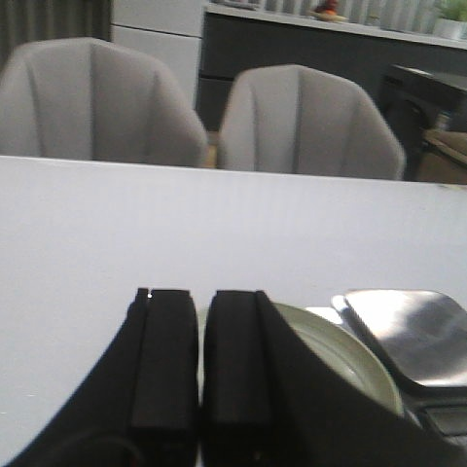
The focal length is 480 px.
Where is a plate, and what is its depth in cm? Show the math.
Position in the image: (339, 349)
Edge pixels: (282, 303), (401, 400)
Size in the image = √((401 - 282)² + (400 - 303)²) = 154 px
True size ≈ 14.1 cm
Depth = focal length · true size / size in the image = 480 · 14.1 / 154 = 43.9 cm
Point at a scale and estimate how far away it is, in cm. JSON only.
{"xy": [450, 370], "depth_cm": 43.7}
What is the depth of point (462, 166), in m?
1.69
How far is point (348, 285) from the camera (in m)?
0.61
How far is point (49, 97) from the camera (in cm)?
106.0
